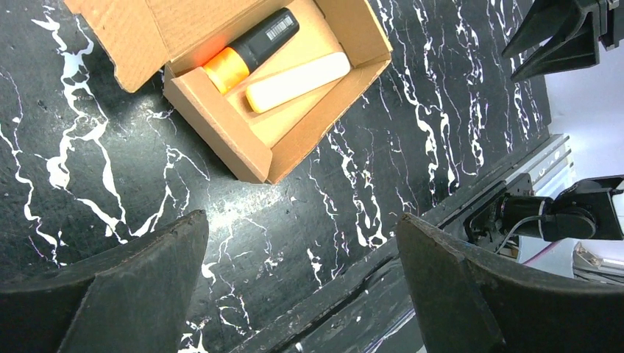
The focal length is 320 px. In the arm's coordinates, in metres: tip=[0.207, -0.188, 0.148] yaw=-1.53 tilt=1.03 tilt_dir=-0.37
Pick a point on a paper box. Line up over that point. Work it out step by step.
Paper box: pixel (221, 124)
Going straight down, the gripper lands at: (213, 204)
Gap right in the image ≈ -0.012 m, after correcting for the viewing angle (in raw pixels, the point is right of the landing spot)
Gap up in the image ≈ 0.056 m
Image right, in the arm's axes = (cos(yaw), sin(yaw)) = (cos(-1.53), sin(-1.53)) = (0.041, -0.999)
Image up, in the arm's axes = (-sin(yaw), cos(yaw)) = (0.999, 0.041)
Move = gap right × image right + gap up × image up = -0.012 × (0.041, -0.999) + 0.056 × (0.999, 0.041) = (0.055, 0.014) m
Goal = tip + move = (0.207, -0.188) + (0.055, 0.014) = (0.262, -0.174) m
Distance to move = √(0.055² + 0.014²) = 0.057 m
Lined up already (within 0.02 m)? 0.057 ≥ 0.02, so no
